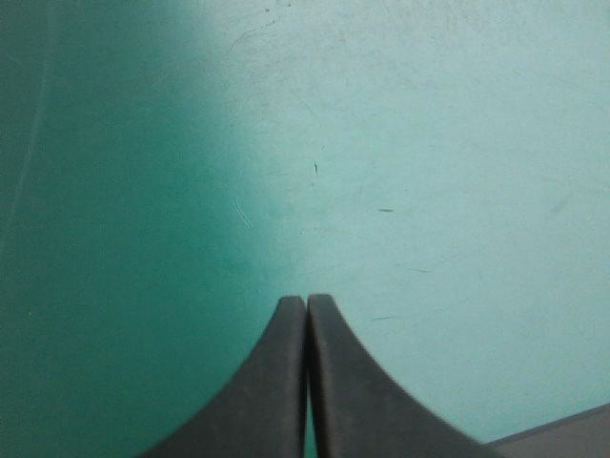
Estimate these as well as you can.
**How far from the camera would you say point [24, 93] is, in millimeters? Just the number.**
332

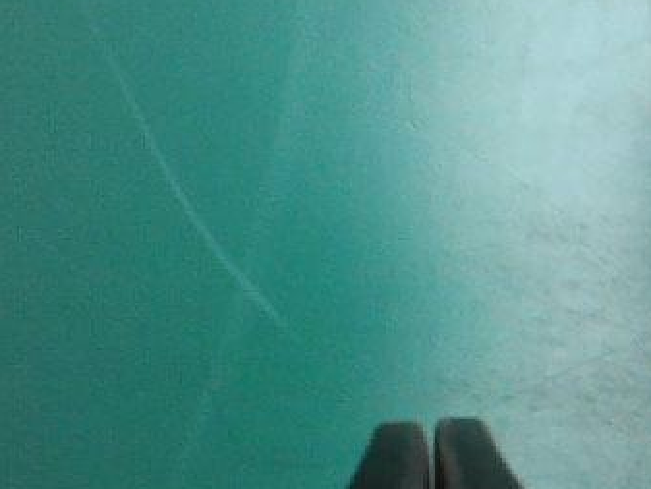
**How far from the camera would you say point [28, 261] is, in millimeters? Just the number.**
293

